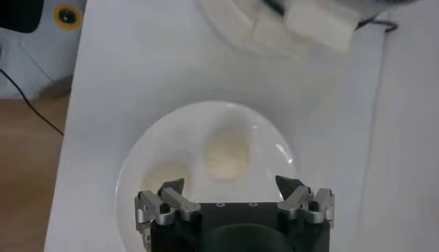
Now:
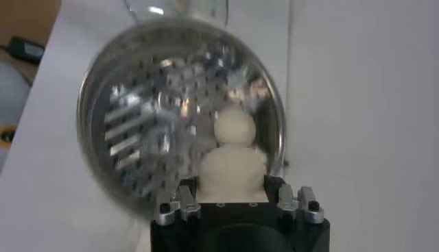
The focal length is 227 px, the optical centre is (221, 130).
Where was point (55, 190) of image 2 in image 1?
[146, 17]
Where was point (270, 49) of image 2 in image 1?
out of view
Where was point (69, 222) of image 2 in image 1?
[163, 56]
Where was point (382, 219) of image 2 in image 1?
out of view
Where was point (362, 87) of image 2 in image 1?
out of view
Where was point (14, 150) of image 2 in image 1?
out of view
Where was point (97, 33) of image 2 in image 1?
out of view
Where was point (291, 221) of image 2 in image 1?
on the gripper
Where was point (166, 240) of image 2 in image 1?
on the gripper
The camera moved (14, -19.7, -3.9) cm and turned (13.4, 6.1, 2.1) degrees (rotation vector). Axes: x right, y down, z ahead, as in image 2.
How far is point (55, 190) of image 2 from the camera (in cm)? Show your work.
In image 1: (146, 17)
Lens distortion: small
Corrected for the turn = (146, 17) rotated by (-13.4, -6.1, -2.1) degrees = (122, 77)
Shift in y = 77 - 190 = -113 px
Pixels from centre = 77 - 130 = -53 px
Depth = (focal length * move down - pixels from centre * move ahead) / shift = (227 * (-19.7) - (-53) * (-3.9)) / (-113) = (-4471.9 - 206.7) / (-113) = -4678.6 / (-113) = 41.4 cm
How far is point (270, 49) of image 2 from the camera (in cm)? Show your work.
In image 1: out of view, so can't triangulate
Depth: about 69.5 cm
